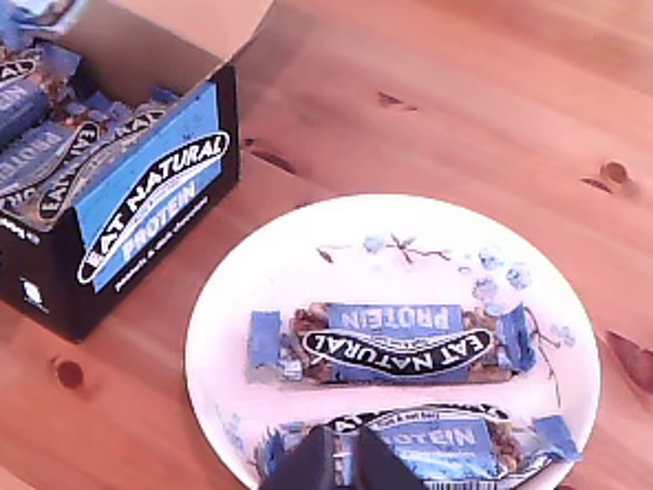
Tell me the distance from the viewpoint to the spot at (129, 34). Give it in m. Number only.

0.558

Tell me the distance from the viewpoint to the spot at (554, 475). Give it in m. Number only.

0.427

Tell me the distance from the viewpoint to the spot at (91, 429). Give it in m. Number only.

0.479

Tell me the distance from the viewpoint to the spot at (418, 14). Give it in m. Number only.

0.699

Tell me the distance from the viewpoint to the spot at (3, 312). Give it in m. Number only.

0.522

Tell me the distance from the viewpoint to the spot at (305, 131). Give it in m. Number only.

0.618

